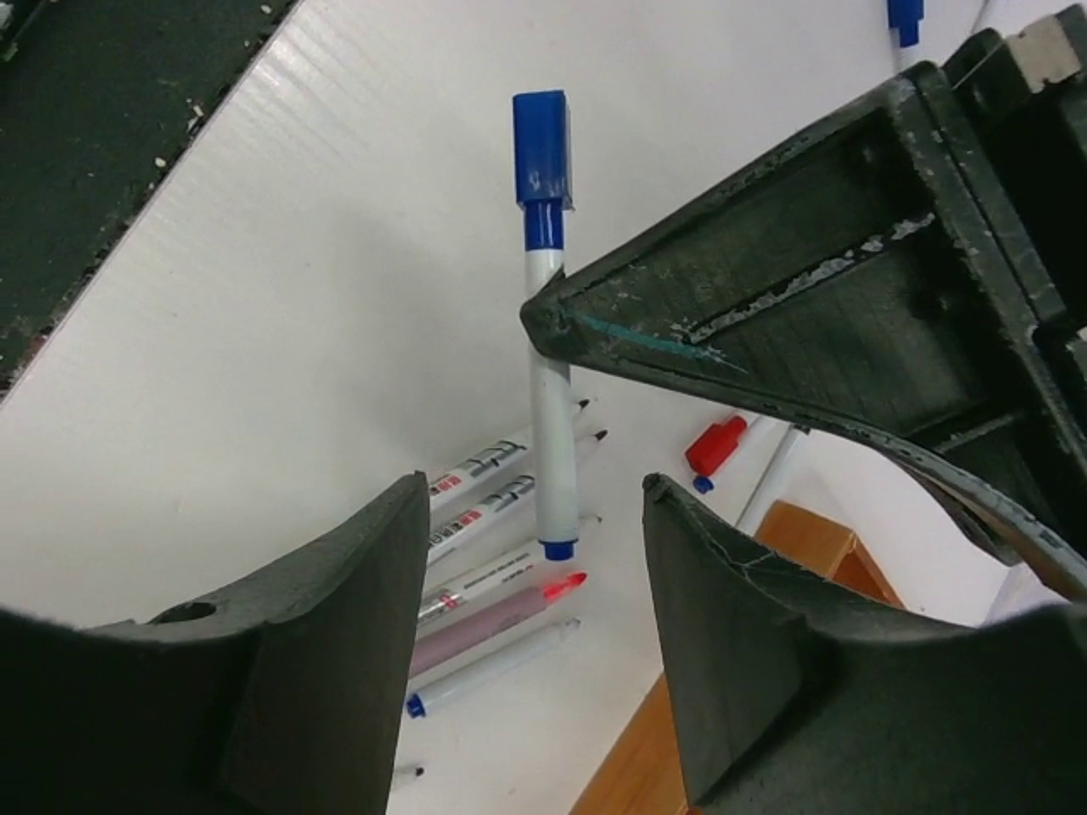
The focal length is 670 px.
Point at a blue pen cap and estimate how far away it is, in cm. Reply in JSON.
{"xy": [540, 114], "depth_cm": 13.8}
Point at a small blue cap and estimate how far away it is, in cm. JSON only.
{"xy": [556, 550], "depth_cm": 15.3}
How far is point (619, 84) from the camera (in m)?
0.254
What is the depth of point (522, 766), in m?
0.310
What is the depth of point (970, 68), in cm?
10.2
